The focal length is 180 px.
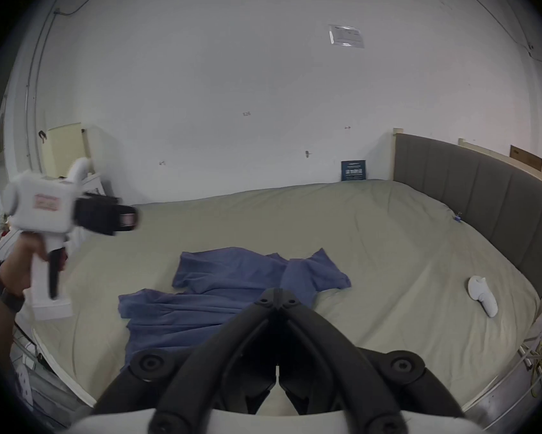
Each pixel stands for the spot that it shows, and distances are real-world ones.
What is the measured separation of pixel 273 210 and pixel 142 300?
61.4 centimetres

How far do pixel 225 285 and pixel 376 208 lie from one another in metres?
0.65

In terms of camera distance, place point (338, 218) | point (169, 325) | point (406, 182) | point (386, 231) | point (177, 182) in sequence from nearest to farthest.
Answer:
point (169, 325), point (386, 231), point (338, 218), point (406, 182), point (177, 182)

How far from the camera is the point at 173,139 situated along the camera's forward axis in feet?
3.37

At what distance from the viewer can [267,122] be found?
3.228 ft

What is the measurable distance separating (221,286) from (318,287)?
24.0 centimetres

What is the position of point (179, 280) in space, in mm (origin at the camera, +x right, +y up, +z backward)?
(-262, -181, -459)

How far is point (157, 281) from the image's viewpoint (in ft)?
1.56

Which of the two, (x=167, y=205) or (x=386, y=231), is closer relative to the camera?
(x=386, y=231)

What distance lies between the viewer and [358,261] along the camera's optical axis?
17.95 inches

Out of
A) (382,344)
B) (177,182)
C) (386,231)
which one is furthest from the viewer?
(177,182)

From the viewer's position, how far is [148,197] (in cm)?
121.6

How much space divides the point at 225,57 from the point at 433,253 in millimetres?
1368

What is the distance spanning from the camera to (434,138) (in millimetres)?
922

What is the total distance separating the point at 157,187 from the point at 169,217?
18.20 inches

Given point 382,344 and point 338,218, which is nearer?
point 382,344

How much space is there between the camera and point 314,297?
1.261 feet

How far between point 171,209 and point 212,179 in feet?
1.08

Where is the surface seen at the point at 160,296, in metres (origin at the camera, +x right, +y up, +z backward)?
(-0.304, -0.217, -0.410)

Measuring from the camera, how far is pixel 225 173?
1124 mm

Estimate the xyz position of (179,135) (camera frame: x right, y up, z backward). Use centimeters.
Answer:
(-59.9, 51.9, -101.7)

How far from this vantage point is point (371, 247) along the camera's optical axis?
0.49 metres
